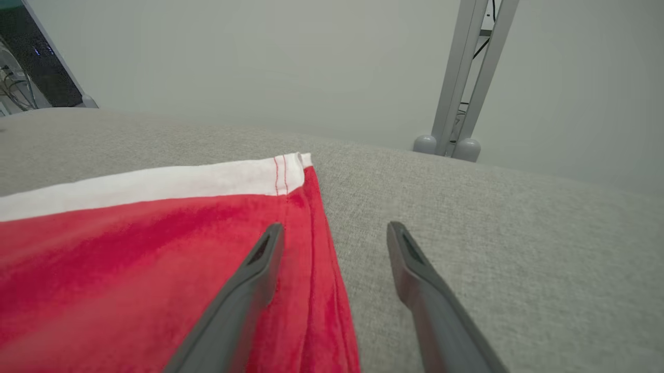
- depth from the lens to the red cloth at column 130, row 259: 12 cm
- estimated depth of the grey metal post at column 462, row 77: 38 cm
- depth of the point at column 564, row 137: 38 cm
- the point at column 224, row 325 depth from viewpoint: 6 cm
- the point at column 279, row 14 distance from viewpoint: 41 cm
